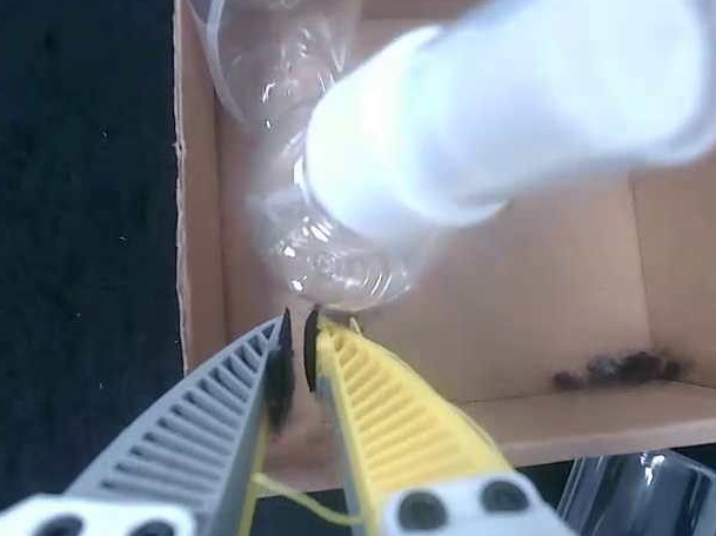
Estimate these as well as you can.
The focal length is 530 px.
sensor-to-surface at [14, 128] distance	169 mm
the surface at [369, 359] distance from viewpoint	112 mm
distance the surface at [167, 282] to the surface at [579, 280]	140 mm
